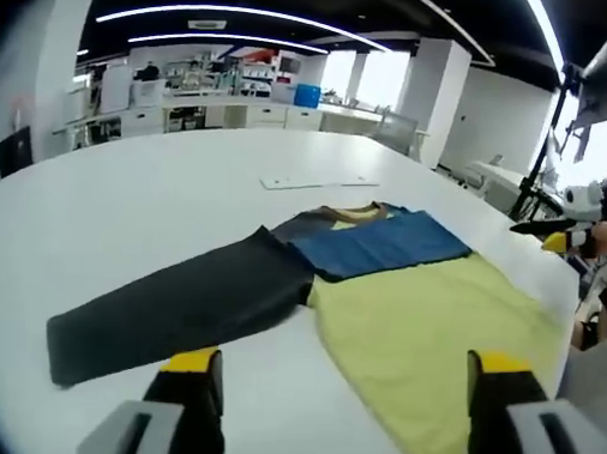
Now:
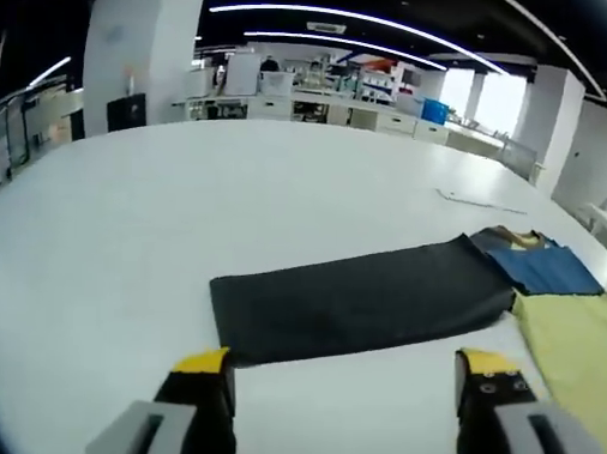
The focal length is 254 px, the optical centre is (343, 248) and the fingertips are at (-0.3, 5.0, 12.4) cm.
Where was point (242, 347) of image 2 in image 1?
[68, 375]
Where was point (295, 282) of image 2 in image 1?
[103, 310]
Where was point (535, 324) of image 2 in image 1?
[332, 313]
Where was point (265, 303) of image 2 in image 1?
[80, 334]
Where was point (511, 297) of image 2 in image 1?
[301, 290]
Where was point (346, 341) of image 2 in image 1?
[138, 357]
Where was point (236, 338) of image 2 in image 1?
[64, 371]
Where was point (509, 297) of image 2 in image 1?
[296, 291]
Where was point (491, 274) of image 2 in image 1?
[286, 267]
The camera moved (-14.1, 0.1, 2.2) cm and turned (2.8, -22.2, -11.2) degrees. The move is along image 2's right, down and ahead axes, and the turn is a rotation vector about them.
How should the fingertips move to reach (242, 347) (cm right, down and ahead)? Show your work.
In image 1: (68, 375)
Lens distortion: too large to triangulate
Depth ~ 16.4 cm
Right of the camera ~ -7.3 cm
Down from the camera ~ 7.3 cm
From the fingertips = (right, down, depth) - fingertips = (-7.3, 7.3, 16.4) - (-0.3, 5.0, 12.4) = (-7.0, 2.3, 4.0) cm
Between the fingers? no
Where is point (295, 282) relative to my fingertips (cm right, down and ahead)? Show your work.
In image 1: (103, 310)
Lens distortion: too large to triangulate
Depth ~ 22.9 cm
Right of the camera = (x - centre x) * depth / focal length = (295 - 343) * 22.9 / 254 = -4.3 cm
Down from the camera = (y - centre y) * depth / focal length = (282 - 248) * 22.9 / 254 = 3.1 cm
From the fingertips = (right, down, depth) - fingertips = (-4.3, 3.1, 22.9) - (-0.3, 5.0, 12.4) = (-4.0, -1.9, 10.5) cm
Between the fingers? no
